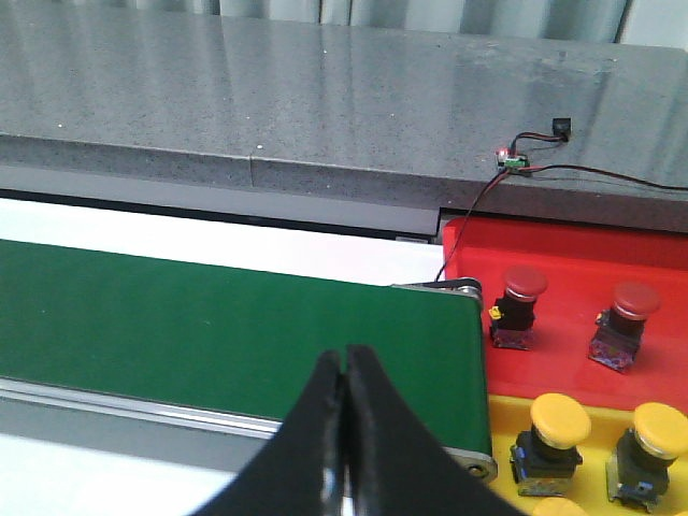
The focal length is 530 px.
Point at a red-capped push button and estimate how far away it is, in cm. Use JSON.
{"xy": [636, 300], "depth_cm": 43.8}
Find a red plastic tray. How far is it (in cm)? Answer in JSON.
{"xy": [582, 258], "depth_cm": 60.6}
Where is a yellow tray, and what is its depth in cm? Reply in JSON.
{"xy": [510, 413], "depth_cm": 41.6}
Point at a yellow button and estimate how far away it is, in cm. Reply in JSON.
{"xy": [562, 424], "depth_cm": 34.2}
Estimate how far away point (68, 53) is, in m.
0.865
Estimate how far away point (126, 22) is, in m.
1.022
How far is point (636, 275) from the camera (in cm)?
58.9
